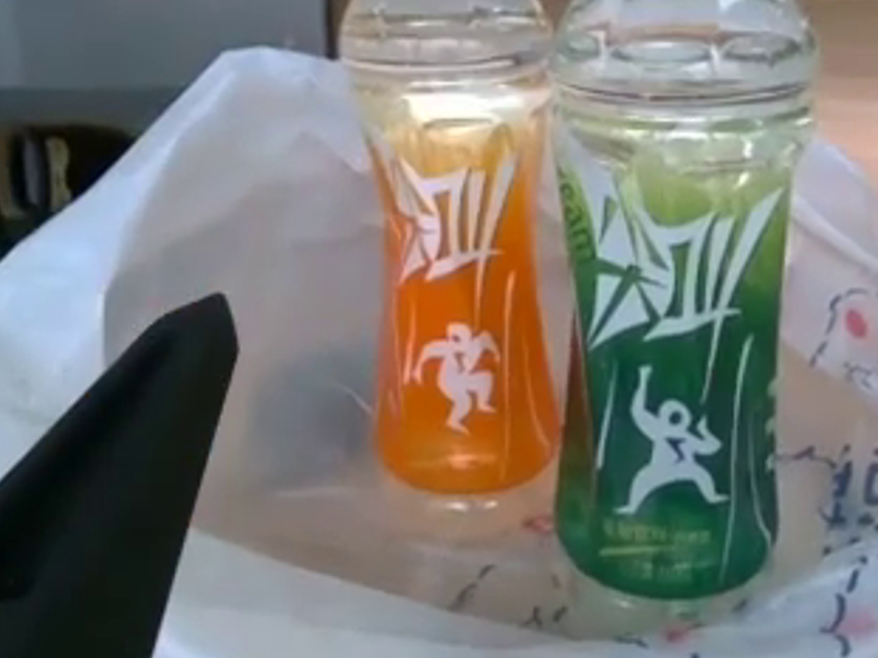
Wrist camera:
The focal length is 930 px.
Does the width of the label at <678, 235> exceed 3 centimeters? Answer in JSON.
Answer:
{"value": true}
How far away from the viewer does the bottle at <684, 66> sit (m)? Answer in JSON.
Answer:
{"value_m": 0.211}
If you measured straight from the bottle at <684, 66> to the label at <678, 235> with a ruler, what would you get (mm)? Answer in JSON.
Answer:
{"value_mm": 40}
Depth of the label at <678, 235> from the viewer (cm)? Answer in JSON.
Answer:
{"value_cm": 22.6}
